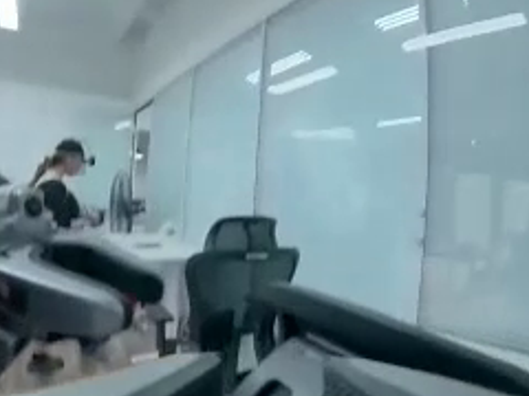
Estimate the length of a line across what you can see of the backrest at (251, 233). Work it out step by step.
Physical size ≈ 26.8 cm
Opposite edges: (210, 233), (274, 233)
Apparent size = 274 − 210 = 64 px
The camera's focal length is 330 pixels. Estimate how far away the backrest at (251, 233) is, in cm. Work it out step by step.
Depth = focal length × physical size / apparent size = 330 × 26.8 / 64 = 138.2 cm
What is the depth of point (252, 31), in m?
2.191
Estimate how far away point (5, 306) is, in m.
0.159
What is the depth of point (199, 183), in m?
2.742
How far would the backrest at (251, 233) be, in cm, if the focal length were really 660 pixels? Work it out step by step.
Depth = focal length × physical size / apparent size = 660 × 26.8 / 64 = 276.4 cm
